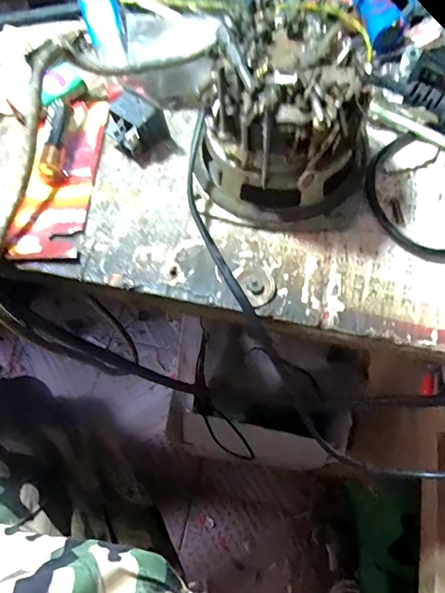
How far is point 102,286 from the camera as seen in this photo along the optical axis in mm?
223

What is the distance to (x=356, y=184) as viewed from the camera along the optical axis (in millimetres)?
235

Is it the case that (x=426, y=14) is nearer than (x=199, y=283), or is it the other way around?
(x=199, y=283)

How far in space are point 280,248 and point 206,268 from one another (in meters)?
0.042

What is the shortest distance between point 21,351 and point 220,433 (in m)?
0.638

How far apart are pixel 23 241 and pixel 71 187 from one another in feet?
0.142

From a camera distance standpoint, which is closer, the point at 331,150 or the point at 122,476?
the point at 331,150

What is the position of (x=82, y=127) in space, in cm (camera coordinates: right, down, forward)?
(-8.9, -10.8, 26.1)

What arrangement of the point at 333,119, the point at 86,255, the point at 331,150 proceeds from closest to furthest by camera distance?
the point at 333,119
the point at 331,150
the point at 86,255

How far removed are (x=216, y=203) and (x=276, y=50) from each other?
0.081 m

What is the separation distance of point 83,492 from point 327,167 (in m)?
0.534

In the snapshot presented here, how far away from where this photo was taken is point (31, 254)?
22.5 centimetres

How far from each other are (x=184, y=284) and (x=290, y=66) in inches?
4.66

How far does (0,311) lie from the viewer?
22.4 centimetres

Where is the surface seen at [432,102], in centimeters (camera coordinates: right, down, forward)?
(12.4, -11.5, 24.3)

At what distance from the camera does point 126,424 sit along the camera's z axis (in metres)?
1.045

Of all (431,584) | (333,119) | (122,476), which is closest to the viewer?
(333,119)

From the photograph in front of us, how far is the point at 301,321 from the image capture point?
0.681 ft

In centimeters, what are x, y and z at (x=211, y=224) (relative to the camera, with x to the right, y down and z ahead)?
(-0.6, -4.1, 23.3)

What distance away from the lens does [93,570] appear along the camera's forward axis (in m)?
0.248

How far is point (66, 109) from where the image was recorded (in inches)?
10.35

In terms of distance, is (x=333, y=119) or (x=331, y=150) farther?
(x=331, y=150)

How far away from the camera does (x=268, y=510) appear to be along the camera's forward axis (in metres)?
0.923
